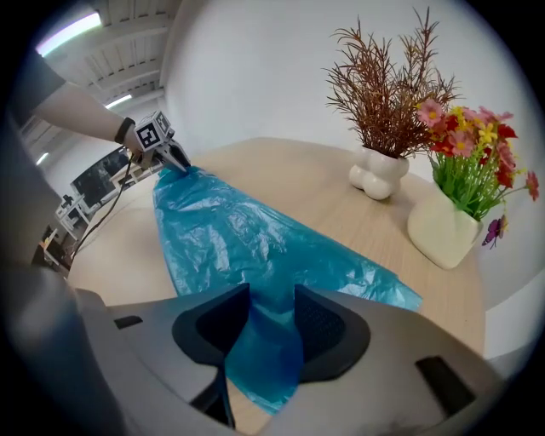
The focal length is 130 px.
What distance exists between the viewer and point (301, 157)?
0.380 metres

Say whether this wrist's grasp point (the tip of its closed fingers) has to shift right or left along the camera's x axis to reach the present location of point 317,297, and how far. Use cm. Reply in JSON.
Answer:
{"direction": "right", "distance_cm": 3.4}

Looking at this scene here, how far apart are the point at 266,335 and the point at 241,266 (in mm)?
65

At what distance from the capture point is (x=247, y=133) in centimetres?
85.6

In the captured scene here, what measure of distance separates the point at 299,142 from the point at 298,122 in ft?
0.411

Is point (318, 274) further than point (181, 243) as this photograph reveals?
No

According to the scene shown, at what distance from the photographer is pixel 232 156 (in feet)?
1.488

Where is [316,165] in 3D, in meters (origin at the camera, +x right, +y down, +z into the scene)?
(0.115, -0.147, 0.327)

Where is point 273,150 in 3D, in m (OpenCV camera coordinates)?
(-0.002, -0.271, 0.469)

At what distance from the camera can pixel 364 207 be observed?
0.189m

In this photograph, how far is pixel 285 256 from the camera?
0.121m

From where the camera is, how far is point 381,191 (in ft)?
0.595

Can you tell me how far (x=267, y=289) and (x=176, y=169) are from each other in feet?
1.347

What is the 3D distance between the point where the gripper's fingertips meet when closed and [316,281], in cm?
4.6

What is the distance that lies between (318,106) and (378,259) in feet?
2.130

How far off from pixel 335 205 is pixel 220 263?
0.186m

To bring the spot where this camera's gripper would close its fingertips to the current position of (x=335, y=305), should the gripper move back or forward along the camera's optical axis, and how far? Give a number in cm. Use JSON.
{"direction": "back", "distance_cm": 4.7}

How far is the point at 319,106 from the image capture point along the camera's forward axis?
0.446 meters

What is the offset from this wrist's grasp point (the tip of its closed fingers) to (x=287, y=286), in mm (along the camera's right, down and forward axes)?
(19, 8, 2)

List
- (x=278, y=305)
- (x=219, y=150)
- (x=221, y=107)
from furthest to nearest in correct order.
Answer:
(x=221, y=107) → (x=219, y=150) → (x=278, y=305)

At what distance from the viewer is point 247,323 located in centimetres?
9.1

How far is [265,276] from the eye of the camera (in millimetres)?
113

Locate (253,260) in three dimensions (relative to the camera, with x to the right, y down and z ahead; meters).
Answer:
(-0.020, 0.040, 0.122)

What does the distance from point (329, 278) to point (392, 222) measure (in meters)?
0.150

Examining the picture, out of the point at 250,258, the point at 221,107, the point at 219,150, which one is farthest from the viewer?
the point at 221,107

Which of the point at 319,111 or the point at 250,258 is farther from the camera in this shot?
the point at 319,111
